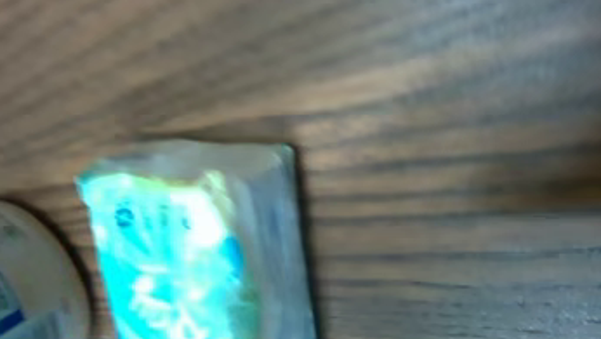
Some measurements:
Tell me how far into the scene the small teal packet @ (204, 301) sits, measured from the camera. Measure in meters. The camera sees the small teal packet @ (204, 301) at a depth of 0.121 meters.
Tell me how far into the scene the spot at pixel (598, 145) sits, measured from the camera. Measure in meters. The distance from the camera to the spot at pixel (598, 145) comes out to 0.106 meters.
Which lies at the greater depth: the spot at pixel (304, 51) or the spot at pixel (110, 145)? For the spot at pixel (304, 51) versus the spot at pixel (110, 145), the deeper object is the spot at pixel (110, 145).
